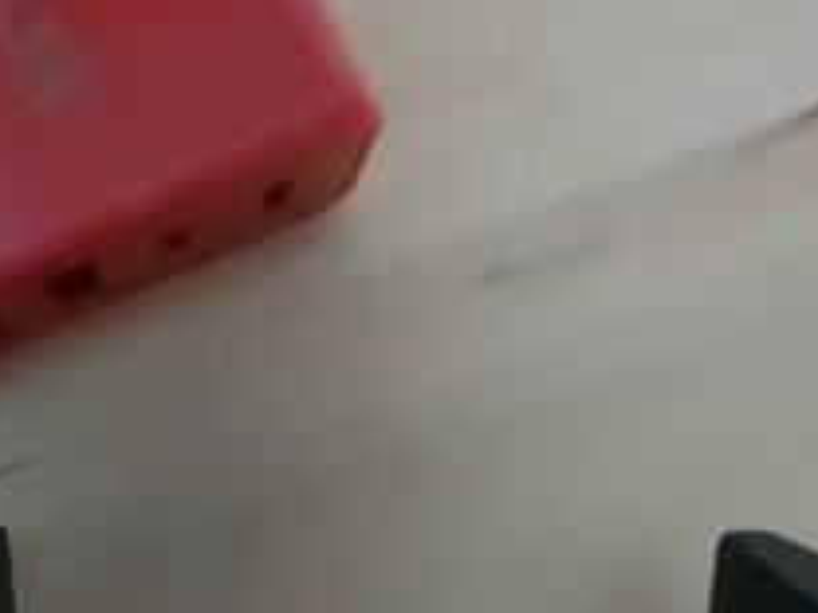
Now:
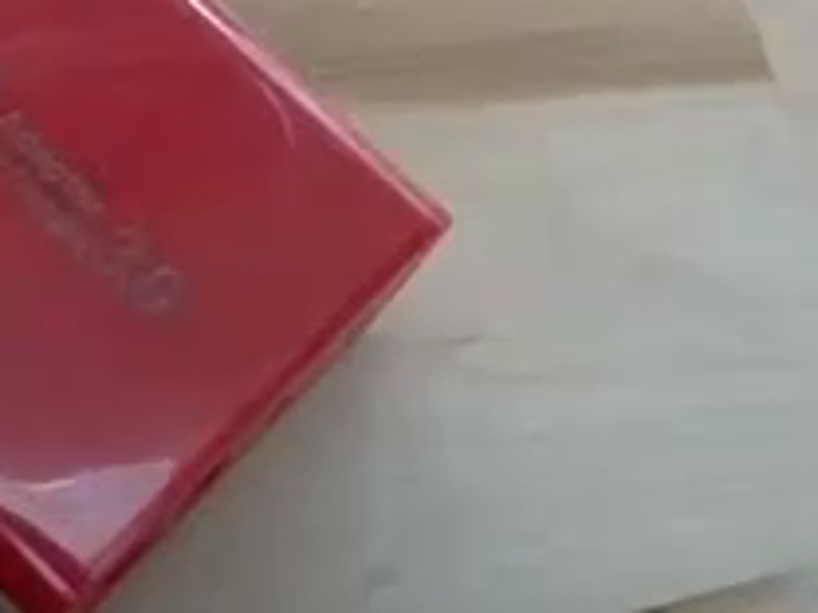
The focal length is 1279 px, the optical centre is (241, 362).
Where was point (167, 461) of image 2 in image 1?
moved
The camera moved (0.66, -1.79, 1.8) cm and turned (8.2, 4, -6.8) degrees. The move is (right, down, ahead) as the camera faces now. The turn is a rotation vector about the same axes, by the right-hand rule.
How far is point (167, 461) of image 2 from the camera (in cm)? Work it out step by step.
Match in image 1: it moved, so can't triangulate
Depth by eye ≈ 8.4 cm
